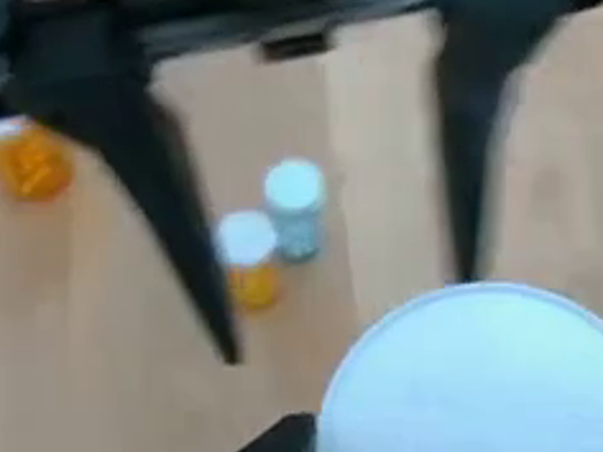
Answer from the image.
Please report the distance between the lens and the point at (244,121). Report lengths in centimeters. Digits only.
46.9
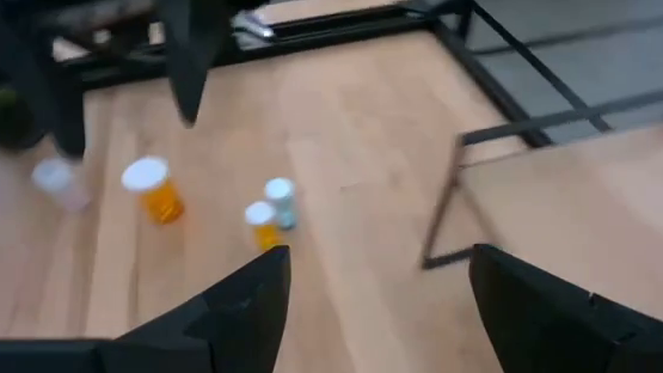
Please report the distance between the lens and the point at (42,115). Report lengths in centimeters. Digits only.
18.8
